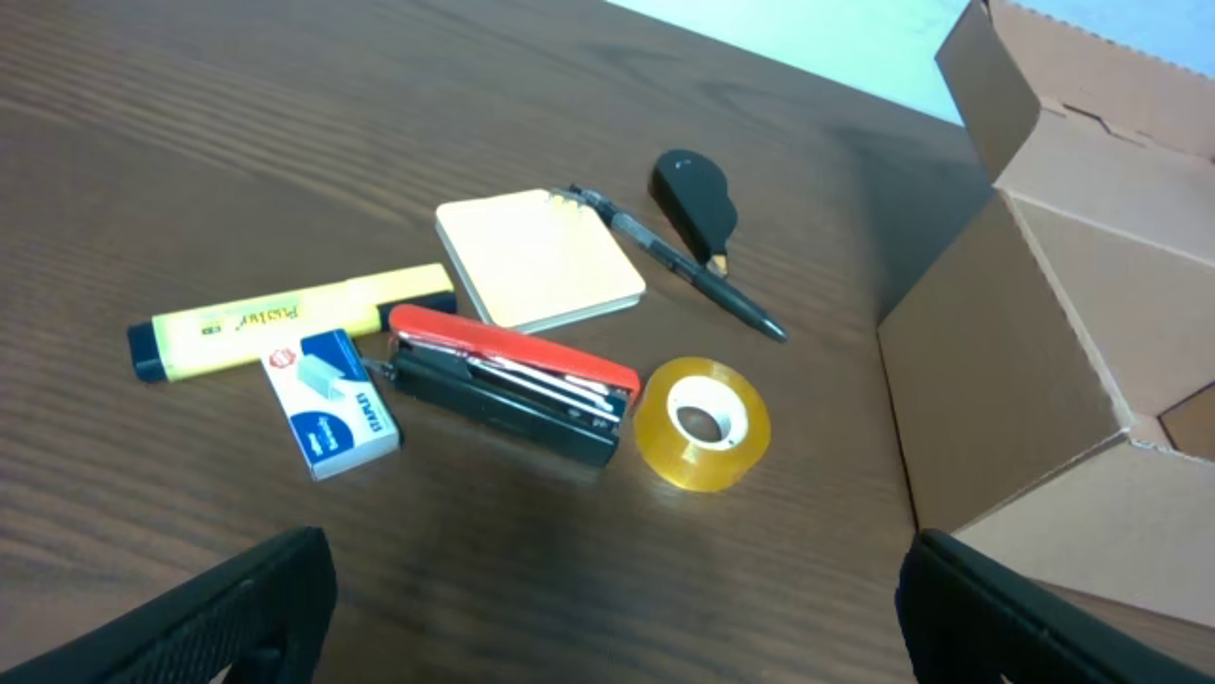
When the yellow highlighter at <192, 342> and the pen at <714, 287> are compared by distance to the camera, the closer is the yellow highlighter.
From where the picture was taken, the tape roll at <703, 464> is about 24.4 cm away.
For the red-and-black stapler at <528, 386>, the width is 3.8 cm.
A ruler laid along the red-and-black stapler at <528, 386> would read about 9.4 cm.
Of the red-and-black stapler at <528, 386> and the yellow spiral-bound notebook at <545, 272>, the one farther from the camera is the yellow spiral-bound notebook.
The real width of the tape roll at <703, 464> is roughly 5.4 cm.
